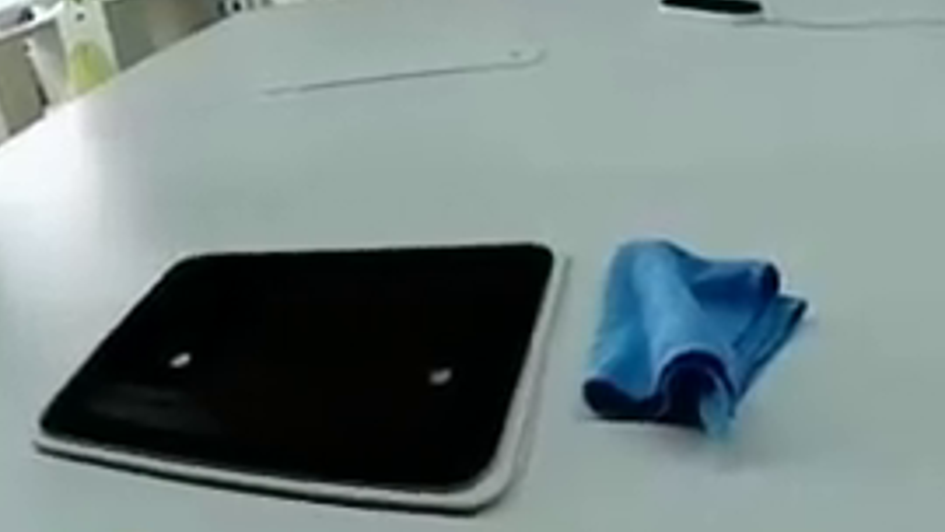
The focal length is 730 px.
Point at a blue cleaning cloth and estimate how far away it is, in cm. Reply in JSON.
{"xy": [691, 334], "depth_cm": 23.4}
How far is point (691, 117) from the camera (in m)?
0.487
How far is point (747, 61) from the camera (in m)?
0.581
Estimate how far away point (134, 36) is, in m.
3.767
